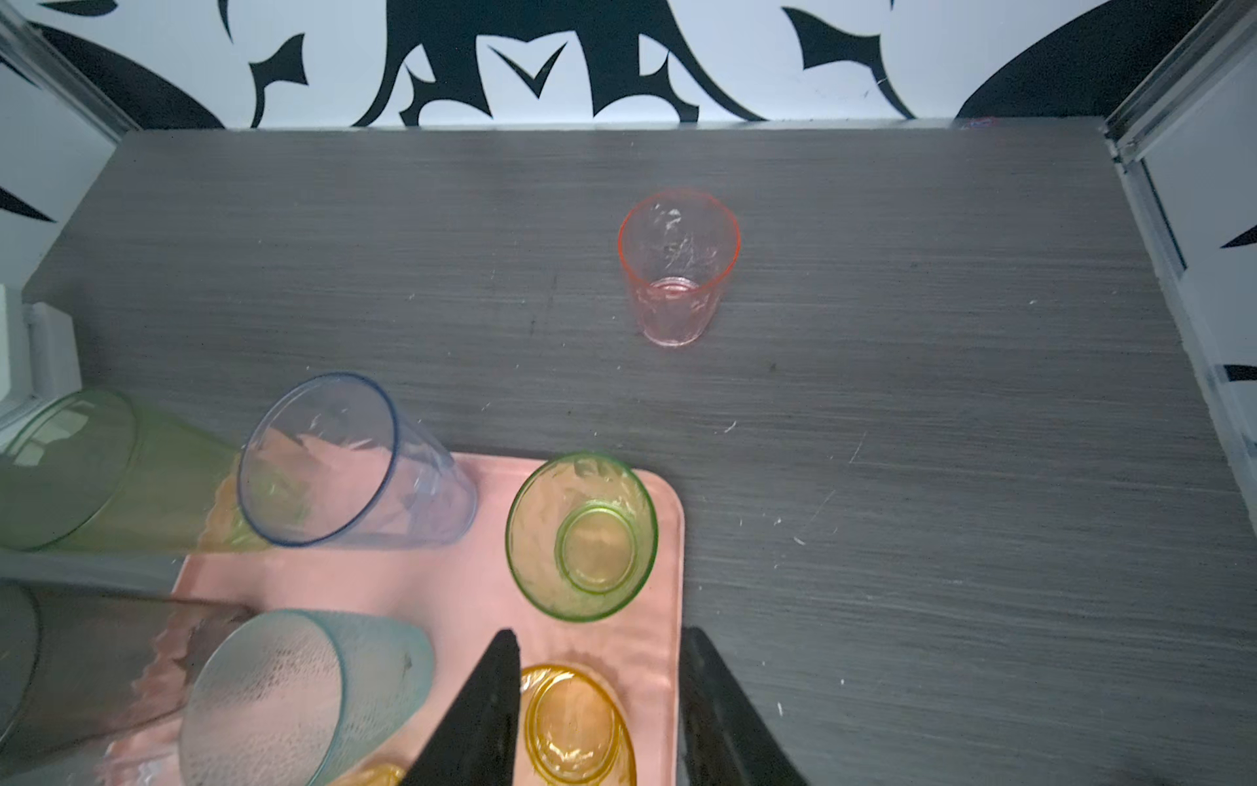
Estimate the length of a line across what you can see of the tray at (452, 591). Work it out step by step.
Physical span ≈ 39.1 cm
Edges: (175, 589), (679, 629)
Apparent span = √((679 − 175)² + (629 − 589)²) = 506 px
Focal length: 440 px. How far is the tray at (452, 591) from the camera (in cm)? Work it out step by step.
Depth = focal length × physical span / apparent span = 440 × 39.1 / 506 = 34.0 cm
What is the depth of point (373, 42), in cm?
47.4
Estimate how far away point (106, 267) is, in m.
0.490
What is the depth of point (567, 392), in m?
0.372
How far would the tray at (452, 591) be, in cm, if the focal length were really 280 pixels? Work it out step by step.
Depth = focal length × physical span / apparent span = 280 × 39.1 / 506 = 21.6 cm
